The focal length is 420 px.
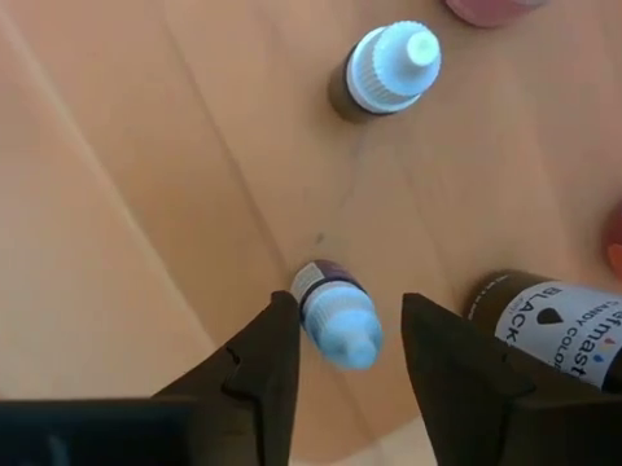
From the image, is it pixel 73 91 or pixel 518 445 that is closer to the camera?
pixel 518 445

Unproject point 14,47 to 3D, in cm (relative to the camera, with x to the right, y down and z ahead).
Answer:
(-7.9, -5.0, 11.2)

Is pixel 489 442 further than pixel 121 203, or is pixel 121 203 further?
pixel 121 203

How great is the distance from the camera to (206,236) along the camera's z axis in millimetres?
126

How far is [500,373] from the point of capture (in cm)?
6.4

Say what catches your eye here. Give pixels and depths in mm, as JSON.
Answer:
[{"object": "blue-capped food coloring bottle", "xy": [336, 317], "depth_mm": 90}]

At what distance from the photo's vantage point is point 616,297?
0.339 feet

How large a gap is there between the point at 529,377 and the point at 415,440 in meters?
0.095

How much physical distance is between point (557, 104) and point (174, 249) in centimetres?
12.7

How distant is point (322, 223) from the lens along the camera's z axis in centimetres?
12.9

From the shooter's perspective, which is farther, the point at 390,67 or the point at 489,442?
the point at 390,67

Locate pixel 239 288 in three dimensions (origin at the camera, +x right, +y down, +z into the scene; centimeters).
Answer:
(-2.2, 1.7, 13.0)

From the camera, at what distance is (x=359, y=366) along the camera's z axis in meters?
0.087

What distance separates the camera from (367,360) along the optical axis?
0.287 ft

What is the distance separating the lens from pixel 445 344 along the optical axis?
0.078m

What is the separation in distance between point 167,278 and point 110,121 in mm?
48

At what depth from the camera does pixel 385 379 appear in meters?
0.140

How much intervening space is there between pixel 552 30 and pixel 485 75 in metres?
0.025
